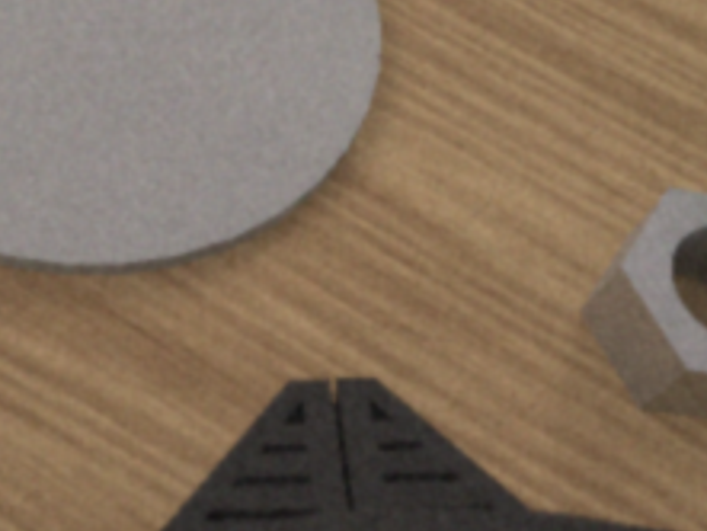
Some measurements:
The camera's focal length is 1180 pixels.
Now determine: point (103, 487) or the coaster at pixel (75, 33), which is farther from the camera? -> coaster at pixel (75, 33)
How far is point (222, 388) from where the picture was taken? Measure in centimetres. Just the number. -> 18.0
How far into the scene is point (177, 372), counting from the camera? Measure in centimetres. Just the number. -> 17.9
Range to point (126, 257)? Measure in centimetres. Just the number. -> 18.2
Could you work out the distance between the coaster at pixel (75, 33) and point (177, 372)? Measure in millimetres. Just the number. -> 63
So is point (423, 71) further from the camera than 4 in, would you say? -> yes
